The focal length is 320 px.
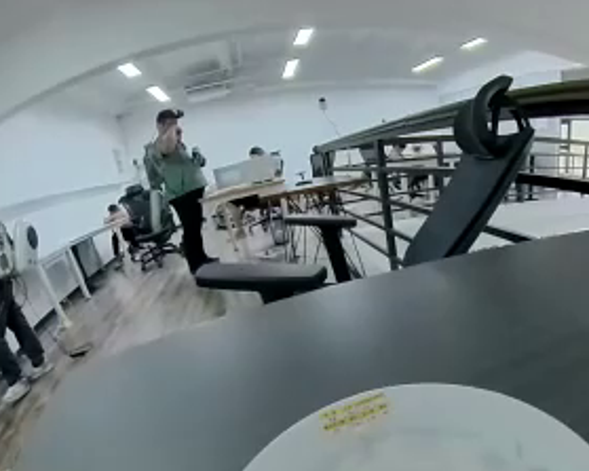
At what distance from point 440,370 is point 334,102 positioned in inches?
284.87

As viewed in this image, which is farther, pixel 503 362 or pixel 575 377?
pixel 503 362

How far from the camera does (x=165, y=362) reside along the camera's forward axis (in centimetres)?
24.4

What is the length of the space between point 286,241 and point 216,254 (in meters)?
0.914

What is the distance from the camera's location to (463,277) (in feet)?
0.833

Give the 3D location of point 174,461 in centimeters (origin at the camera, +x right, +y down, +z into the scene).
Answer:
(-6.9, 10.3, 14.1)

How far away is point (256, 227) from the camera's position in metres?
6.330

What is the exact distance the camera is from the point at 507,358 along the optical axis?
137mm

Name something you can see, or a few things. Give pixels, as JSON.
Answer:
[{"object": "small yellow sticker", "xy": [355, 417]}]

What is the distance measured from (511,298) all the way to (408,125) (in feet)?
4.162

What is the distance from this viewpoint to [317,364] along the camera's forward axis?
18.4 cm

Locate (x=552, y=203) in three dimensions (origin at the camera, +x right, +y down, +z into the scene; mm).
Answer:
(4285, -884, 4507)

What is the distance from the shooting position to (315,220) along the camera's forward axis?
1.092 meters

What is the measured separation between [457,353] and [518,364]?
0.121 ft

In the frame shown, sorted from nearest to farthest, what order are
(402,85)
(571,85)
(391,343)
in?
1. (391,343)
2. (571,85)
3. (402,85)

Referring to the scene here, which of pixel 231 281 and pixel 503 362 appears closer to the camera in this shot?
pixel 503 362

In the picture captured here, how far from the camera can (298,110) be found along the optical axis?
7.071m

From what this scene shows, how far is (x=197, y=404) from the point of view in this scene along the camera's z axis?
0.181 meters
